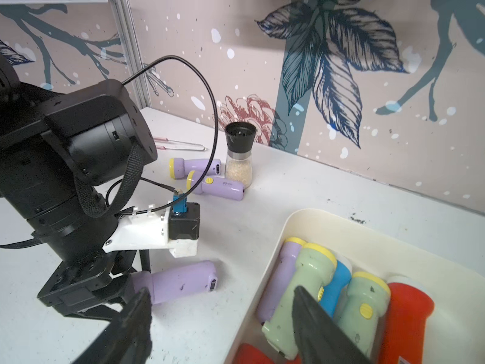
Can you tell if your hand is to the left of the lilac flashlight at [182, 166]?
No
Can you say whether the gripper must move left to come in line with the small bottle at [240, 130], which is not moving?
No
